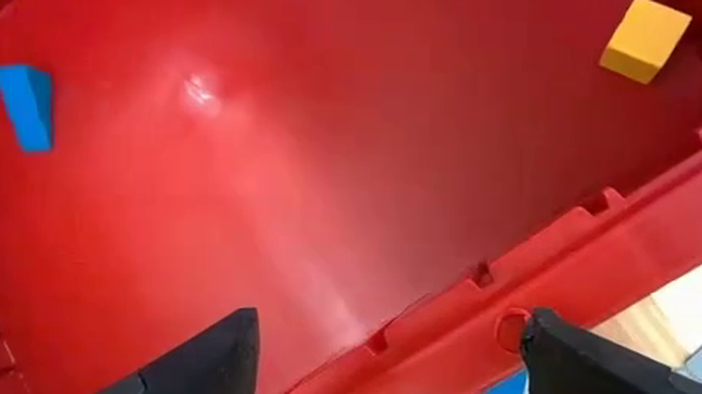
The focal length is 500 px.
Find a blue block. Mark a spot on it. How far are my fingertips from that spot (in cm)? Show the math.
Where the fingertips would meet: pixel (402, 333), depth ≈ 10.9 cm
Blue block: pixel (23, 82), depth ≈ 38.2 cm
Forward = object depth − fingertip depth = 38.2 − 10.9 = 27.3 cm
Right of the fingertips ≈ -26.5 cm
Down from the fingertips ≈ -14.7 cm
Straight-line distance = √(forward² + right² + down²) = √(27.3² + (-26.5)² + (-14.7)²) = 40.8 cm
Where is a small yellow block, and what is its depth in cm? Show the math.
Pixel: (653, 26)
Edges: (620, 26), (669, 54)
Apparent size = √((669 − 620)² + (54 − 26)²) = 56 px
True size ≈ 2.9 cm
Distance = focal length × true size ÷ apparent size = 500 × 2.9 ÷ 56 = 25.9 cm
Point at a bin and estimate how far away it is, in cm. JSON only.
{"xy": [360, 158], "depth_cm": 33.1}
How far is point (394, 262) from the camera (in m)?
0.323
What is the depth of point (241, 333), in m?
0.090
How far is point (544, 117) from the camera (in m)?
0.301
